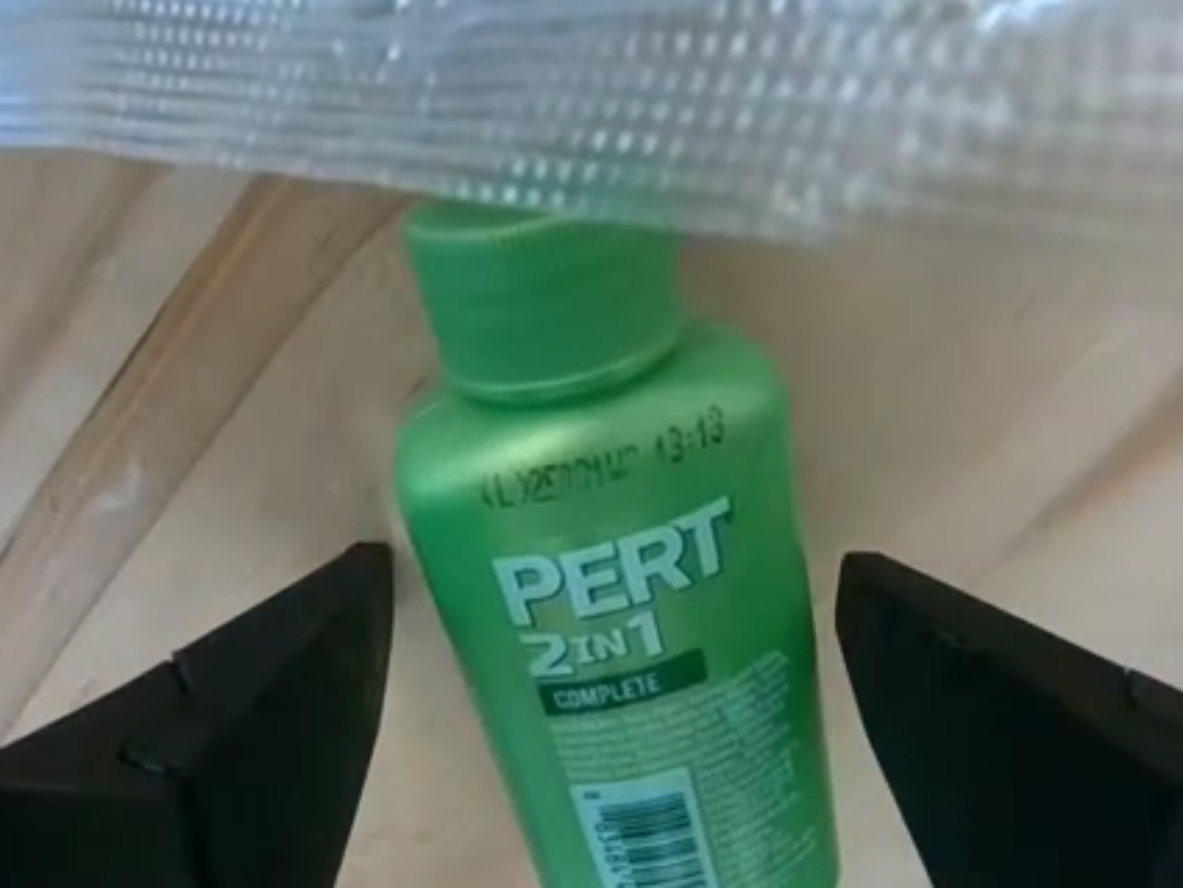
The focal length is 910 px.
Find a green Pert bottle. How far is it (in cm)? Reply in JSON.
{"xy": [594, 455], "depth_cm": 7.6}
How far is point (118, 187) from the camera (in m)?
0.074
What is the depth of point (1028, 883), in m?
0.069
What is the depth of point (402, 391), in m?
0.088
